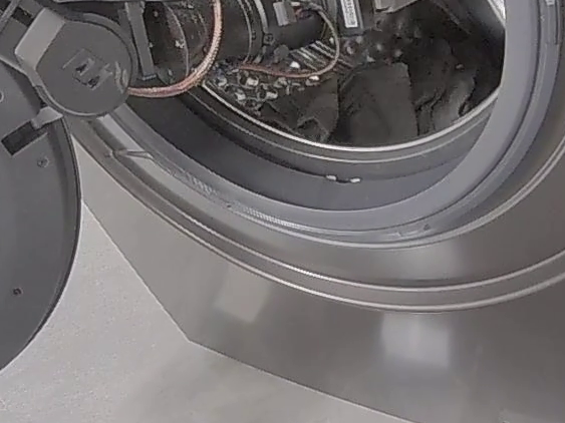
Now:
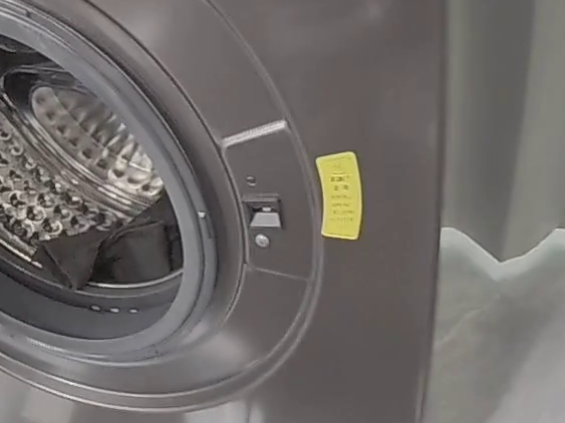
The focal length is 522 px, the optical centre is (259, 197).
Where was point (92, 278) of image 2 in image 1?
[330, 138]
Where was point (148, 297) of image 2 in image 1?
[405, 162]
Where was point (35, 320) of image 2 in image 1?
[259, 188]
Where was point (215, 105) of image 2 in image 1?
out of view
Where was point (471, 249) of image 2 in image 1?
out of view
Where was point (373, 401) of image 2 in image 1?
out of view
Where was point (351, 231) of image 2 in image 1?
out of view
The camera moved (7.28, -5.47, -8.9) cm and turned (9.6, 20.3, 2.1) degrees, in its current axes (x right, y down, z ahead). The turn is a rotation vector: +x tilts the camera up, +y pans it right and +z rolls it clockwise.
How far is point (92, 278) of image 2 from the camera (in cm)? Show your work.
Match in image 1: (330, 138)
Lens distortion: small
Without the rotation = (330, 138) rotated by (-9.6, -20.3, -2.1) degrees = (142, 227)
Disparity in y = 227 - 278 = -51 px
Pixels from centre = 227 - 197 = 30 px
Depth = (focal length * move down - pixels from centre * move ahead) / disparity = (522 * (-5.47) - 30 * (-8.9)) / (-51) = (-2855.34 - (-267)) / (-51) = -2588.34 / (-51) = 50.8 cm
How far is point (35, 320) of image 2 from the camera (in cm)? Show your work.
Match in image 1: (259, 188)
Lens distortion: too large to triangulate
Depth ~ 46.5 cm
